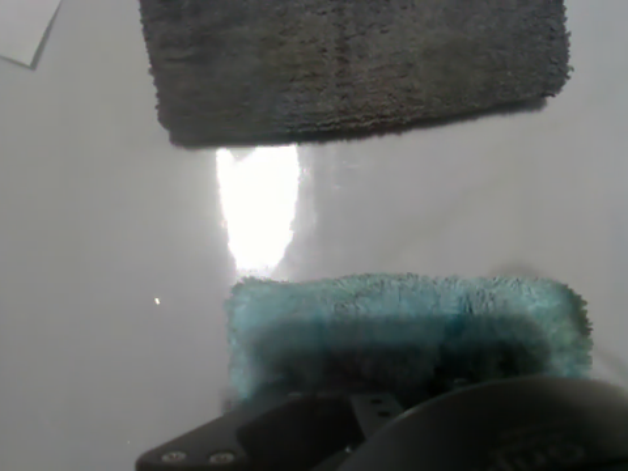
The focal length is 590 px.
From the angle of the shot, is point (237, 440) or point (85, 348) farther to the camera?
point (85, 348)

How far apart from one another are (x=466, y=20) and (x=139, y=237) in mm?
185

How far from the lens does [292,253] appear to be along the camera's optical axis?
297 millimetres

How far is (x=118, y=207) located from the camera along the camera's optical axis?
0.961ft

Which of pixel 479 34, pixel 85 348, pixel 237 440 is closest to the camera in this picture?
pixel 237 440

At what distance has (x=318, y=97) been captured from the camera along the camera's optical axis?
10.52 inches

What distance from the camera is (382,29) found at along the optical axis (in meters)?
0.268

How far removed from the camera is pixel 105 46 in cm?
29.5

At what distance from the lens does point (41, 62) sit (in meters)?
0.293

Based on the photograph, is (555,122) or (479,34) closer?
(479,34)

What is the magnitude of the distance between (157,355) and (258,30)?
16.2 cm

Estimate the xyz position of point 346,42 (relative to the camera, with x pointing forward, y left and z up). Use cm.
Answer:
(26.6, -1.4, 8.6)

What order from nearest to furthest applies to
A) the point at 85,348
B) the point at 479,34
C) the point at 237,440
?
the point at 237,440
the point at 479,34
the point at 85,348

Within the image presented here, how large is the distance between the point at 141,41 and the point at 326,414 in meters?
0.233

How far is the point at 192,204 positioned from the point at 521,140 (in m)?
0.169

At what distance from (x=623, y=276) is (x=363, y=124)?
0.153 m

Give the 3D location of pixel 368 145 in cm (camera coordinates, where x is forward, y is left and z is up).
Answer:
(30.2, -2.7, 4.5)

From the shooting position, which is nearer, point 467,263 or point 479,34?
point 479,34

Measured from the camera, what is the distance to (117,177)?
0.293 m

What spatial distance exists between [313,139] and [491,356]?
0.559 feet

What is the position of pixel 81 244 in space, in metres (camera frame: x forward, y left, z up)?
(0.291, 0.116, -0.004)

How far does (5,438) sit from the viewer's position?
286 millimetres

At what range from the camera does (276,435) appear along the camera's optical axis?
120 millimetres
